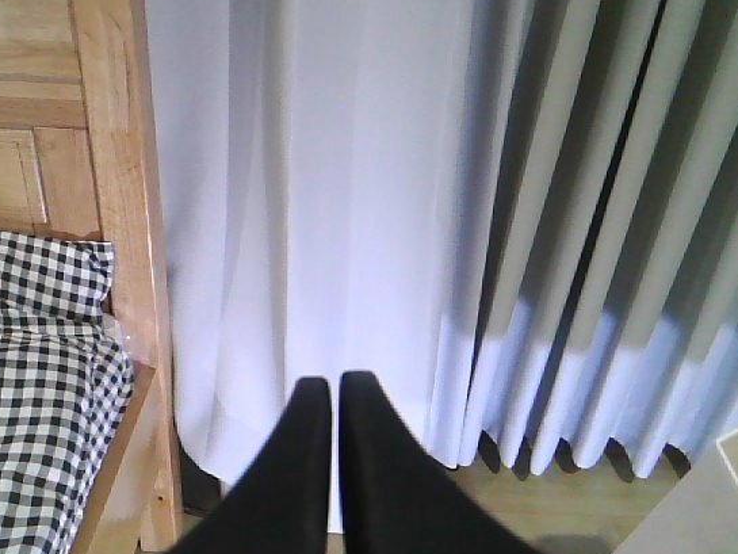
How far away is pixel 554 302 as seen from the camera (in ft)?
3.78

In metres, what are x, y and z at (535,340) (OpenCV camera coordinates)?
(0.291, 0.111, 1.201)

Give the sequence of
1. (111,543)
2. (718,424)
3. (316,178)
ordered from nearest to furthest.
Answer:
(111,543), (316,178), (718,424)

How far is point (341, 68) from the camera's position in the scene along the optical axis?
84.8cm

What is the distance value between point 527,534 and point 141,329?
804 millimetres

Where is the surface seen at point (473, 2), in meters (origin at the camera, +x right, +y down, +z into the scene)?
(0.128, -0.338, 0.825)

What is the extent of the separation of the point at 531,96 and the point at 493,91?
71mm

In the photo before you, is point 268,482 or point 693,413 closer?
point 268,482

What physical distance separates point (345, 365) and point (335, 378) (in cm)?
2.7

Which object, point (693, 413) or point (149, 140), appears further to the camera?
point (693, 413)

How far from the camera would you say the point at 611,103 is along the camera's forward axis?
973 millimetres

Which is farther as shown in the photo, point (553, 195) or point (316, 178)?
point (553, 195)

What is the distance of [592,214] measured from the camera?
1.06m

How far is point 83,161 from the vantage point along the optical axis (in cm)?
78.3

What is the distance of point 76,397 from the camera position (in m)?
0.69

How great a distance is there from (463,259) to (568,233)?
6.63 inches

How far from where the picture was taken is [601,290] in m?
1.13

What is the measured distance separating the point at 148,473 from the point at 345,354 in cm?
32.7

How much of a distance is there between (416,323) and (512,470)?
548mm

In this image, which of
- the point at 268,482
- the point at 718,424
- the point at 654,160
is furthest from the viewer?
the point at 718,424

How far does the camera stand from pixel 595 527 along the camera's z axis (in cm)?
129.6

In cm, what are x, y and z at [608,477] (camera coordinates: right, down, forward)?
(48.1, 40.3, 140.6)

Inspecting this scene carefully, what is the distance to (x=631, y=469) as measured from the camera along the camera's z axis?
1394 millimetres
